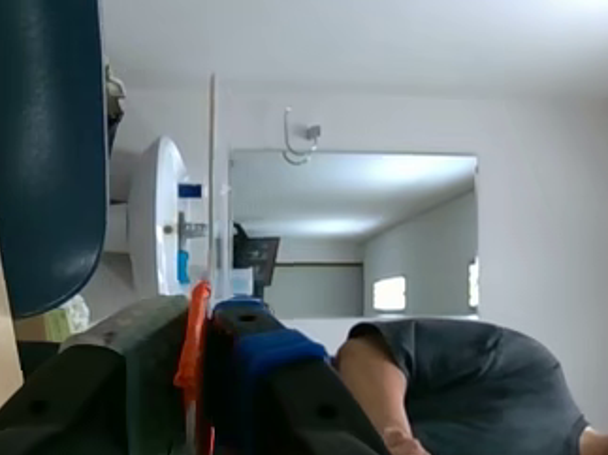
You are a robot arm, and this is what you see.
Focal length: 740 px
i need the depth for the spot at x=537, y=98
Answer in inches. 120.1 inches
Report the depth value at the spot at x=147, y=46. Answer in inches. 103.2 inches
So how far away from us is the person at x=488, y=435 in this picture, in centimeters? 111.8 centimeters
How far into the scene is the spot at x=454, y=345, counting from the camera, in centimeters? 114.0 centimeters
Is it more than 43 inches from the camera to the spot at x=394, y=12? yes
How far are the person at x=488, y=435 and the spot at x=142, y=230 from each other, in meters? 1.708 meters
